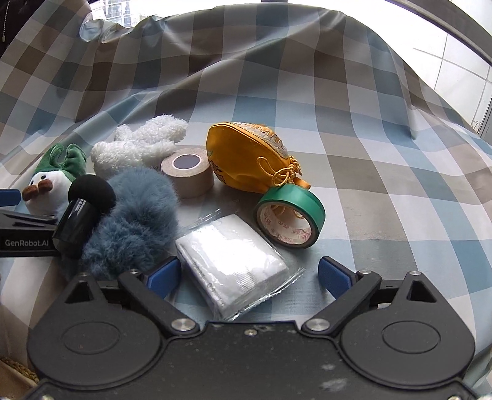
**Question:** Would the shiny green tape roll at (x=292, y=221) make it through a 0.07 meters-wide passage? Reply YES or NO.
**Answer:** YES

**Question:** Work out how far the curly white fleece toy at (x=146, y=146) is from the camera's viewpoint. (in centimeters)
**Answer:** 19.6 centimeters

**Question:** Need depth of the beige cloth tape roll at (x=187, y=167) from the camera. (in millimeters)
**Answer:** 195 millimeters

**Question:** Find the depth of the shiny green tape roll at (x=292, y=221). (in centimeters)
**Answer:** 17.6 centimeters

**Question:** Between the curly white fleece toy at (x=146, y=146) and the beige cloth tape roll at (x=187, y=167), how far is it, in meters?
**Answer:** 0.048 meters

